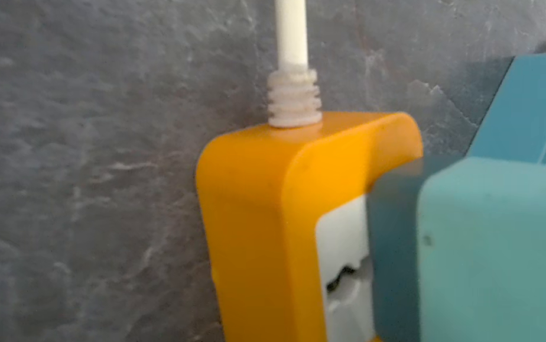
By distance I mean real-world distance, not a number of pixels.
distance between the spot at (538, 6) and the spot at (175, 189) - 24.2 centimeters
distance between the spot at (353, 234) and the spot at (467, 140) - 13.0 centimeters
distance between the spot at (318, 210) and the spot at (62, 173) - 5.0 centimeters
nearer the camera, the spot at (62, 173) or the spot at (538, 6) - The spot at (62, 173)
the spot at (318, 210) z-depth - 7.9 centimeters
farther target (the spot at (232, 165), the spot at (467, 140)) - The spot at (467, 140)
